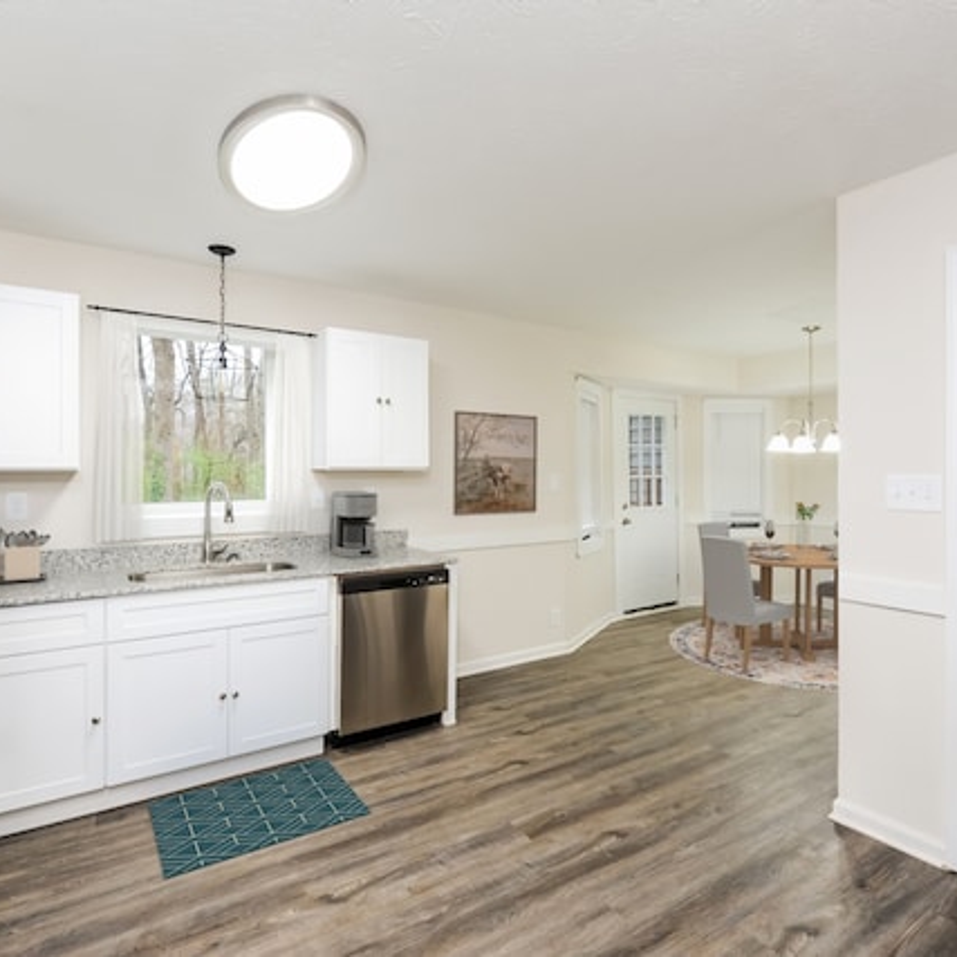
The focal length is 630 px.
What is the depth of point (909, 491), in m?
2.189
